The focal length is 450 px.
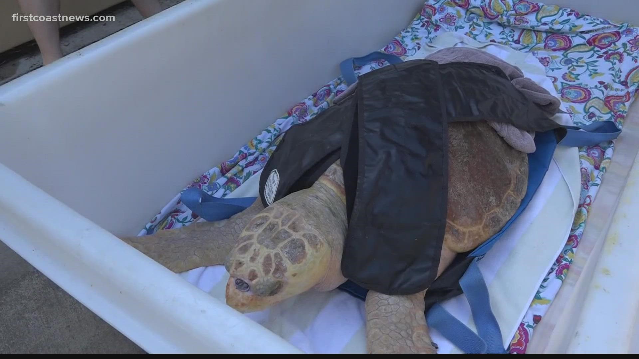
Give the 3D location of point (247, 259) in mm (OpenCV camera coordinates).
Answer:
(-93, 102, 582)

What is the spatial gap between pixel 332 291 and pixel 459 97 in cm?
41

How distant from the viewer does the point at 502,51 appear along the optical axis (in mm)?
1379

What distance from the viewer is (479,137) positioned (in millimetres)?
815

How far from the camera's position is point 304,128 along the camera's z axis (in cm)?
87

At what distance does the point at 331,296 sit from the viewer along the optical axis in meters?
0.81

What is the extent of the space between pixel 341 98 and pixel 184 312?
0.61 m

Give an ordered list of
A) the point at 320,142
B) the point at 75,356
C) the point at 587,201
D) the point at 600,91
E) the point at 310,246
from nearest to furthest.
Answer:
the point at 75,356
the point at 310,246
the point at 320,142
the point at 587,201
the point at 600,91

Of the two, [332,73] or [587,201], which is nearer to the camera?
[587,201]

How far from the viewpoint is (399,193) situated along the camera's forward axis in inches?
26.9

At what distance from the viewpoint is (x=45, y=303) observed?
2.68 feet

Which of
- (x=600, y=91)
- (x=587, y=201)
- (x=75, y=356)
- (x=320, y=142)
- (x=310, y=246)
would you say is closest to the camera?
(x=75, y=356)

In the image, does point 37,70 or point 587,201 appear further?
point 587,201

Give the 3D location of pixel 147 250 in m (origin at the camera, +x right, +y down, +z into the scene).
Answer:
(-0.31, 0.13, 0.83)

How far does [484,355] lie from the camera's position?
0.44 metres

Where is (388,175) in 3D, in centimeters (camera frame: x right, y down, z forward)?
(10, -1, 69)

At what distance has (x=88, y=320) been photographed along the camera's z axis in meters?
0.80

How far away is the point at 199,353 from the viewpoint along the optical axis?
46cm

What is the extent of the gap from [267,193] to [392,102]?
27cm

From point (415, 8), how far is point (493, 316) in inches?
45.8

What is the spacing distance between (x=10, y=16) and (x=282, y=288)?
1609mm

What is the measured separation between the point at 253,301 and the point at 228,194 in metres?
0.48

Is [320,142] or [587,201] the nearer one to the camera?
[320,142]
